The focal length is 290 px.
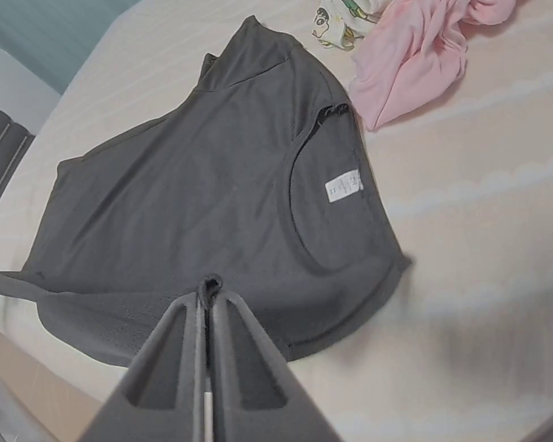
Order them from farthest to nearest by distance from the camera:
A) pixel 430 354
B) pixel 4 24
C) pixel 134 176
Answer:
pixel 4 24, pixel 134 176, pixel 430 354

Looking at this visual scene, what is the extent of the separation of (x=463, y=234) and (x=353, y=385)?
0.127m

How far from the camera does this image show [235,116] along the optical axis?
355 mm

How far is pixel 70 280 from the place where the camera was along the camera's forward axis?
0.351 m

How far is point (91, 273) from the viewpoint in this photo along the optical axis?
34.2cm

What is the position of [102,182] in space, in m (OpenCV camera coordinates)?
(-0.284, -0.053, 0.428)

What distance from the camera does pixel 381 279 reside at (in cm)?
21.4

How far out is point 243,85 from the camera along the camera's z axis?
0.370 m

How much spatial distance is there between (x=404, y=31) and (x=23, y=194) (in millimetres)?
895

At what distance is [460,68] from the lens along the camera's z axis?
9.45 inches

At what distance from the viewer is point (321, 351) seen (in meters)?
0.219

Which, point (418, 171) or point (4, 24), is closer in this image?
point (418, 171)

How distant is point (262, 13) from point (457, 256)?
48.2cm

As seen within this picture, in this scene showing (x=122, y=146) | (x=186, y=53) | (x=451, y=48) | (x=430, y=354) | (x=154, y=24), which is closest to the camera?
(x=430, y=354)

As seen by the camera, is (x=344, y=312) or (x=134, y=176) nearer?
(x=344, y=312)

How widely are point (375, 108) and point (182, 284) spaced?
0.245m

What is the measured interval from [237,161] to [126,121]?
0.325 metres

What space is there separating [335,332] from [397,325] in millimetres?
43

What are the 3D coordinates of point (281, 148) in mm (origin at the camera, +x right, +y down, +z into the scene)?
(7, -74, 303)

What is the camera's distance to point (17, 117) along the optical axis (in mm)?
1641

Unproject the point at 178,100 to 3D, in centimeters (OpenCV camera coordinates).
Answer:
(-15.8, -19.7, 44.0)

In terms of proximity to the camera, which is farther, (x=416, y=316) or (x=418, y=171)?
(x=418, y=171)

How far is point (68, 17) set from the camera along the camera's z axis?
4.455 ft
